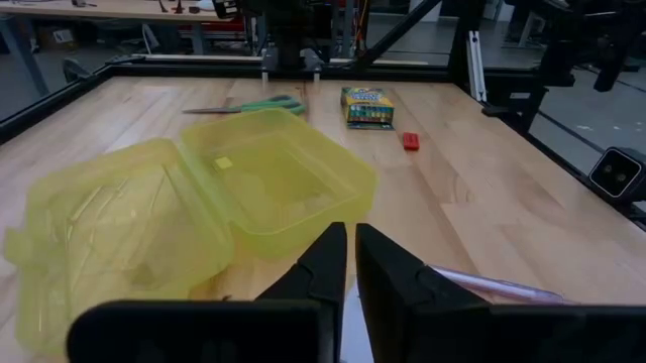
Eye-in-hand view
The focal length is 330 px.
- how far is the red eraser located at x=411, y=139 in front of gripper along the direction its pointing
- 367 mm
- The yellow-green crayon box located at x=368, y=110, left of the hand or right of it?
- Right
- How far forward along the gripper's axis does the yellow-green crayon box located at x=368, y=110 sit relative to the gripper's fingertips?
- 421 mm
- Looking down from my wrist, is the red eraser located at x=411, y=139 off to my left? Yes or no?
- No
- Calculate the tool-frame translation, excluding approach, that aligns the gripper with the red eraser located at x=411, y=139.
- Right: 112 mm, down: 44 mm
